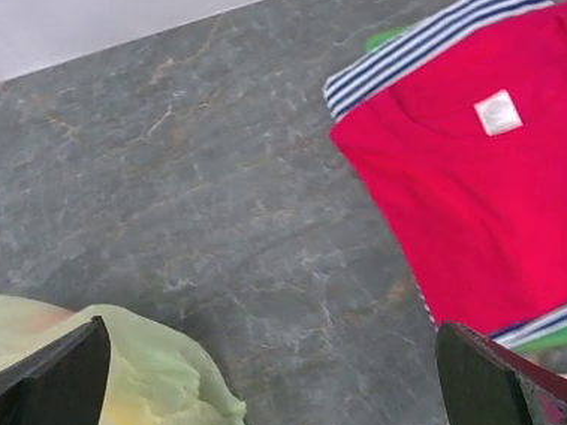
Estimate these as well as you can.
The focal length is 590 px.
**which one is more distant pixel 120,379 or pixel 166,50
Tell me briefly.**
Pixel 166,50 lies farther out.

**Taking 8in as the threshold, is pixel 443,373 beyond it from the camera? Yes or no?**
No

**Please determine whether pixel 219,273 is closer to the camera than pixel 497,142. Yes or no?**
No

